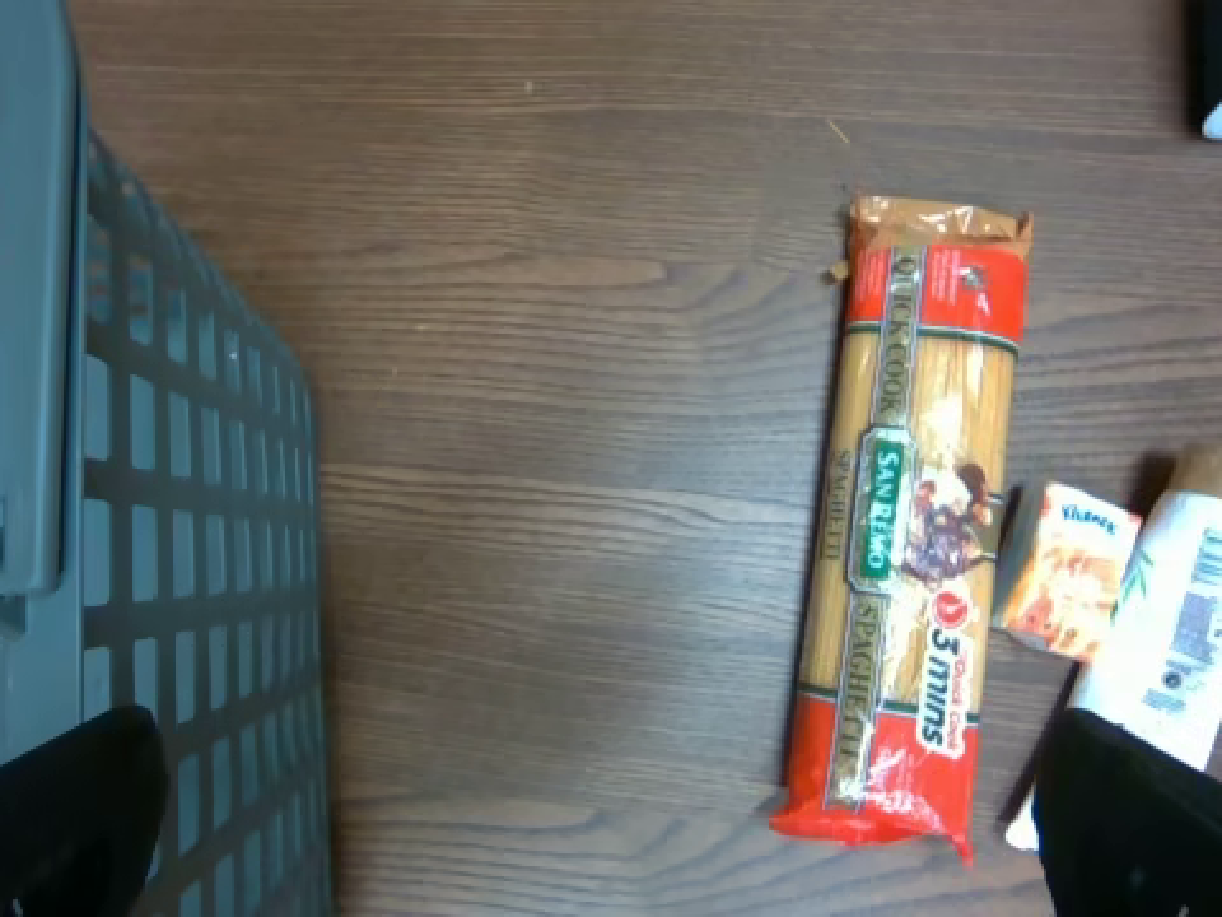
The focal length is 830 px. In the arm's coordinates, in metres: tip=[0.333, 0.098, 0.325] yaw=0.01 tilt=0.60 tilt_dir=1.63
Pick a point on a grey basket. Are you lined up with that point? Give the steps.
Grey basket: pixel (44, 497)
Going straight down, the gripper lands at: (607, 618)
Gap right in the picture ≈ -0.106 m
Gap up in the picture ≈ 0.034 m
Picture right, in the arm's axes = (cos(yaw), sin(yaw)) = (cos(0.01), sin(0.01)) = (1.000, 0.010)
Picture up, in the arm's axes = (-sin(yaw), cos(yaw)) = (-0.010, 1.000)
Move = gap right · picture right + gap up · picture up = -0.106 · (1.000, 0.010) + 0.034 · (-0.010, 1.000) = (-0.106, 0.033) m
New position = tip + move = (0.333, 0.098) + (-0.106, 0.033) = (0.227, 0.131) m
Length of the move = √((-0.106)² + 0.033²) = 0.111 m
Lined up (within 0.02 m)? 0.111 ≥ 0.02, so no
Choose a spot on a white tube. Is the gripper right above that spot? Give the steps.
White tube: pixel (1159, 678)
Going straight down, the gripper lands at: (607, 618)
Gap right in the picture ≈ 0.254 m
Gap up in the picture ≈ -0.025 m
Picture right, in the arm's axes = (cos(yaw), sin(yaw)) = (cos(0.01), sin(0.01)) = (1.000, 0.010)
Picture up, in the arm's axes = (-sin(yaw), cos(yaw)) = (-0.010, 1.000)
Move = gap right · picture right + gap up · picture up = 0.254 · (1.000, 0.010) + (-0.025) · (-0.010, 1.000) = (0.254, -0.022) m
New position = tip + move = (0.333, 0.098) + (0.254, -0.022) = (0.587, 0.076) m
Length of the move = √(0.254² + (-0.022)²) = 0.255 m
Lined up (within 0.02 m)? 0.255 ≥ 0.02, so no
